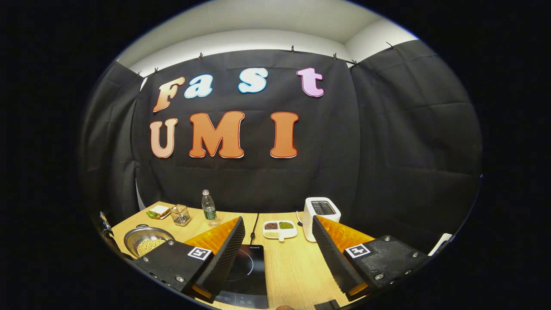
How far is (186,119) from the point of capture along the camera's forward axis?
2.562 ft

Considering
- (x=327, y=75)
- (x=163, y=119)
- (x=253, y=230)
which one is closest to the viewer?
(x=253, y=230)

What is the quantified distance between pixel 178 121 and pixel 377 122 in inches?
56.63

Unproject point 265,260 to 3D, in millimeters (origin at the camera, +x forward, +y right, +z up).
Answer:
(391, -41, -443)

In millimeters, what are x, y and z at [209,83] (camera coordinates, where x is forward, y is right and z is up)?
(787, -487, 619)

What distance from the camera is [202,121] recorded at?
796 mm

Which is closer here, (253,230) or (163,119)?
(253,230)

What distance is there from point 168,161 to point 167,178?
0.513ft

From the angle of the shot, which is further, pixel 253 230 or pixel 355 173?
pixel 355 173

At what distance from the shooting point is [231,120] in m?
0.83

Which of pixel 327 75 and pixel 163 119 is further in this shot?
pixel 327 75

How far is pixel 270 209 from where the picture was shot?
922mm

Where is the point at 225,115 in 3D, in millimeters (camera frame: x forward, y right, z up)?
(817, -325, 314)

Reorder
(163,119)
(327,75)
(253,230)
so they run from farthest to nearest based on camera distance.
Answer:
(327,75) → (163,119) → (253,230)

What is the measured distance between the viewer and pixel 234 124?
84.0 centimetres

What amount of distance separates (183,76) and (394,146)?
1691 millimetres

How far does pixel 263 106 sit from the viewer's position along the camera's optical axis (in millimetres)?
855

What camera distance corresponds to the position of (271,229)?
0.61 m

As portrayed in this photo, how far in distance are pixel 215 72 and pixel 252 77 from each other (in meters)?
0.31

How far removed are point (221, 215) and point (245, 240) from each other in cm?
30.3

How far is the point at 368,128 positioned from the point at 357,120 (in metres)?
0.12

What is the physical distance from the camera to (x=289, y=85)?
0.86 m

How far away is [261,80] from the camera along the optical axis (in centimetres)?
82.6
